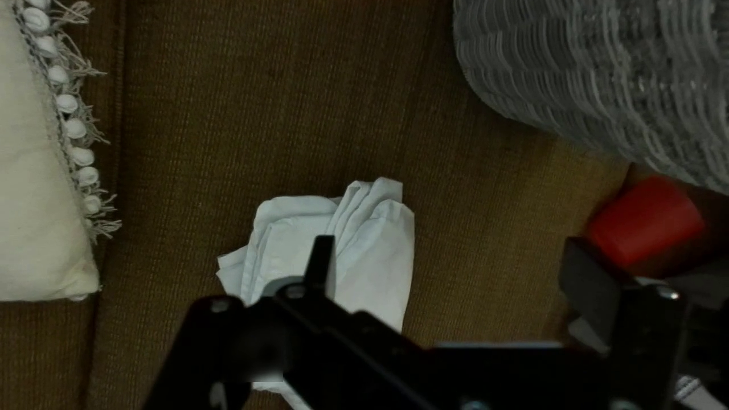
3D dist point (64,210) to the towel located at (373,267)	23.1 centimetres
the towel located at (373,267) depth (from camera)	36.1 centimetres
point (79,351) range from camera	39.0 centimetres
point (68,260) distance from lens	29.5 centimetres
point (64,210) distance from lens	28.7 centimetres
